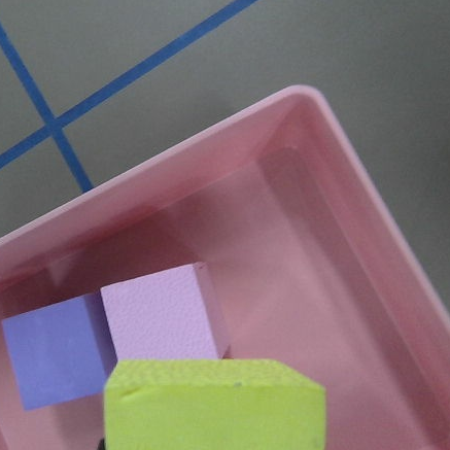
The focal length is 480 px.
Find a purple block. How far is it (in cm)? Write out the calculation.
Position in the image: (61, 350)
Edges: (12, 364), (110, 339)
Apparent size = √((110 − 12)² + (364 − 339)²) = 101 px
Physical size ≈ 6.7 cm
Distance = focal length × physical size ÷ apparent size = 480 × 6.7 ÷ 101 = 31.8 cm
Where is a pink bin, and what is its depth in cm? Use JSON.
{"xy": [267, 198], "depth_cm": 34.0}
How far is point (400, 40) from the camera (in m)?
0.34
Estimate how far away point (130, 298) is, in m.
0.29
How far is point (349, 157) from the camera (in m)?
0.23
